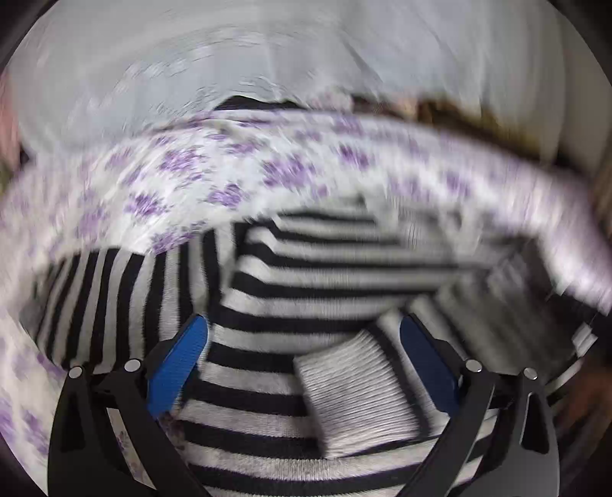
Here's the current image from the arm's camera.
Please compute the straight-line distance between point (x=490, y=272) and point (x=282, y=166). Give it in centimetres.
About 27.8 cm.
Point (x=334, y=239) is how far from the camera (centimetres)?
About 21.3 cm.
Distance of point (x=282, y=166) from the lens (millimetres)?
About 289 mm.
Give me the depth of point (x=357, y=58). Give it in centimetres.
About 33.3 cm.
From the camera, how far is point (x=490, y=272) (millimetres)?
About 190 mm.
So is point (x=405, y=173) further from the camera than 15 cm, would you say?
Yes.
